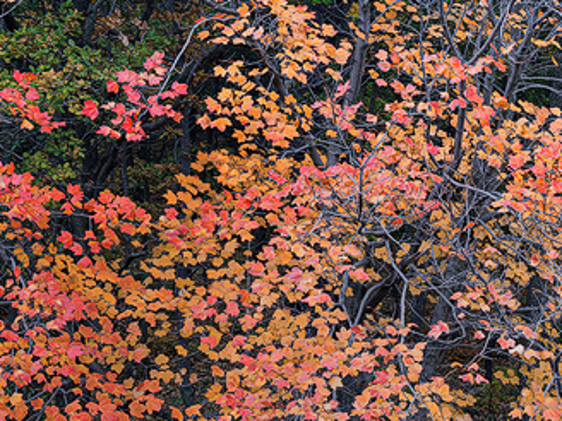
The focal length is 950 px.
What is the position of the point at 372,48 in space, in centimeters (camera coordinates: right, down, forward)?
(127, -221, 1306)

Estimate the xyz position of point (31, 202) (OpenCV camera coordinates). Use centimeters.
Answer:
(-210, -6, 875)

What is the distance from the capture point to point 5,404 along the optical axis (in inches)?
337

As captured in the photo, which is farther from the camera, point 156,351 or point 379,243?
point 156,351

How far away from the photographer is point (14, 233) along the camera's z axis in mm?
8905

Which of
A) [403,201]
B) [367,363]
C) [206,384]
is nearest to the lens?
[367,363]

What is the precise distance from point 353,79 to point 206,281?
5.06 meters

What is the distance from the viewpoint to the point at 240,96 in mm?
8695

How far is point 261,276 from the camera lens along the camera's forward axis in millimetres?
8641

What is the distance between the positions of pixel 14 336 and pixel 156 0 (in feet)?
26.1

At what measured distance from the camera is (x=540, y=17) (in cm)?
898

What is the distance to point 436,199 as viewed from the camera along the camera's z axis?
823cm

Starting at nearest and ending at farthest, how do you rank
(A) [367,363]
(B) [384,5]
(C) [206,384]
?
(A) [367,363], (B) [384,5], (C) [206,384]

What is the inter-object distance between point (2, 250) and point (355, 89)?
3533mm

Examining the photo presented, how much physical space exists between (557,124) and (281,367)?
3020mm

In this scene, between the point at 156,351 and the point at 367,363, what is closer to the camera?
the point at 367,363

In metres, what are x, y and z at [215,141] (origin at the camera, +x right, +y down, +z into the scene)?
(-1.15, -1.26, 18.02)

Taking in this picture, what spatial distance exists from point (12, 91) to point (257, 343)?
2.95 m

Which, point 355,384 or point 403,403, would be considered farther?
point 355,384

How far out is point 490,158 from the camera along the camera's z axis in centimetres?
741

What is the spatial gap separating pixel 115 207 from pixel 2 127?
118 inches

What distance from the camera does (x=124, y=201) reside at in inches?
347

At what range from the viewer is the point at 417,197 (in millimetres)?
7813
